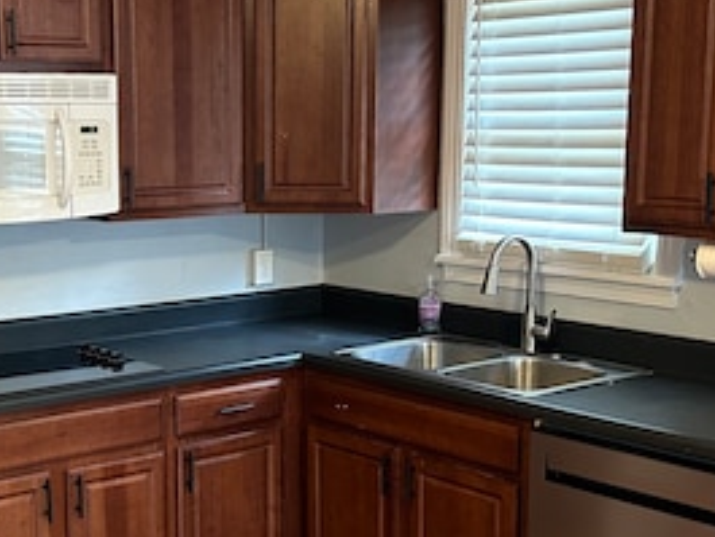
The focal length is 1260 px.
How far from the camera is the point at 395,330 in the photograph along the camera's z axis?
4.38 m

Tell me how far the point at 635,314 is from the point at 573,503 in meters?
0.79

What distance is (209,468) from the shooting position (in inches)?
148

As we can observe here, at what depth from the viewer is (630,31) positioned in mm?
3694

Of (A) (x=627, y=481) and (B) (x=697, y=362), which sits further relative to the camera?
(B) (x=697, y=362)

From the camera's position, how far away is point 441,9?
4206 millimetres

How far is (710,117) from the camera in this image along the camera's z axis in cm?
316

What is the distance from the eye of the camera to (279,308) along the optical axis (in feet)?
15.0

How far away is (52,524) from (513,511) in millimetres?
1253

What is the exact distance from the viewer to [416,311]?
4.35 m

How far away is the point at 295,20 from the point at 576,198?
40.9 inches

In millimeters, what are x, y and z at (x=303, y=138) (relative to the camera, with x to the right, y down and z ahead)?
(-177, -415, 4075)

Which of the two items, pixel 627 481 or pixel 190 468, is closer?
pixel 627 481

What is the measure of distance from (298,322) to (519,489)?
1432mm

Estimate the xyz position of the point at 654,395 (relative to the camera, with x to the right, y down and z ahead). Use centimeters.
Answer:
(76, 33, 335)

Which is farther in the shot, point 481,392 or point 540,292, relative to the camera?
point 540,292

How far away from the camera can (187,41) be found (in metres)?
3.88

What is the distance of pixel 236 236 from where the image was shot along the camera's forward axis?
4.44 m

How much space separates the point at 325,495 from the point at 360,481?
184 millimetres

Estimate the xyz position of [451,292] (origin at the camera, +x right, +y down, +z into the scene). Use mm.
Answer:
(309, 83, 4263)

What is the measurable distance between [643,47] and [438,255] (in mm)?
1206
